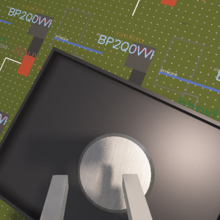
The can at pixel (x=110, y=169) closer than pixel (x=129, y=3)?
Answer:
Yep
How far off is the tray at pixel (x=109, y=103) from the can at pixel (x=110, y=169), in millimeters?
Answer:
Around 88mm
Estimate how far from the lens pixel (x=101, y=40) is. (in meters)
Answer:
Around 0.30m
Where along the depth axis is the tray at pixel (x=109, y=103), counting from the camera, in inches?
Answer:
Around 11in
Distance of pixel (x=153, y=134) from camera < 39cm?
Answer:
Yep
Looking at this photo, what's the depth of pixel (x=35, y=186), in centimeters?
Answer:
Around 28cm
